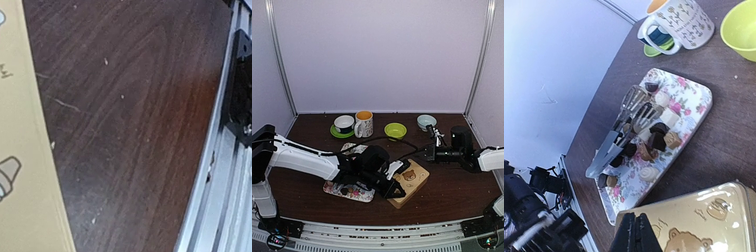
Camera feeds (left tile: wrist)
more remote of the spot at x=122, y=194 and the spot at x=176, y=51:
The spot at x=176, y=51
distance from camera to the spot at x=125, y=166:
21.2 centimetres
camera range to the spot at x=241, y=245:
25.7 centimetres
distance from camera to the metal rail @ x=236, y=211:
26.9 centimetres
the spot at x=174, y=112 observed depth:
26.6 centimetres
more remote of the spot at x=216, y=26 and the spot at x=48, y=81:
The spot at x=216, y=26
